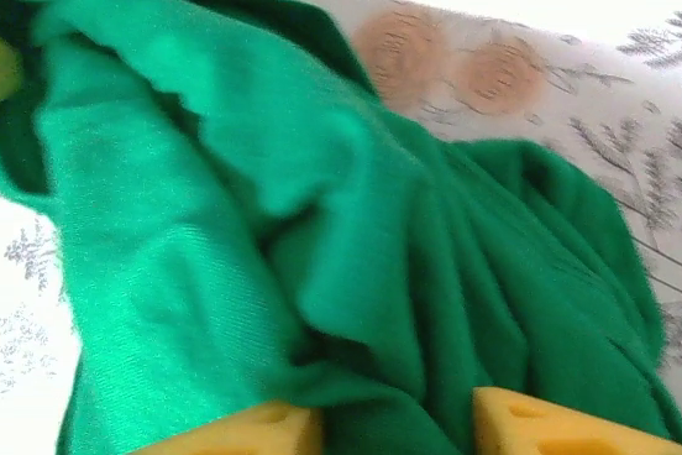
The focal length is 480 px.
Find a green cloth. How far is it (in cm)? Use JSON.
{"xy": [272, 236], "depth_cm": 9.9}
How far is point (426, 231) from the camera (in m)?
0.10
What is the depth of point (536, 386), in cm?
10.7
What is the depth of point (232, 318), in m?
0.08
